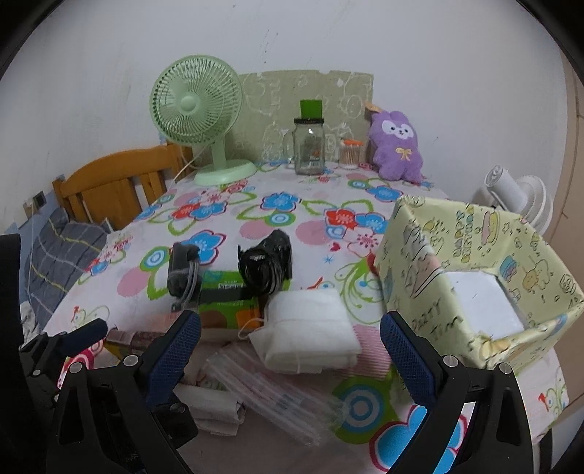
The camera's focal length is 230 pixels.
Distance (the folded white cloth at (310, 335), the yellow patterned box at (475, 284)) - 21.4 cm
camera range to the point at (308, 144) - 47.5 cm
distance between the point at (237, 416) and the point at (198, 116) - 48.6 cm
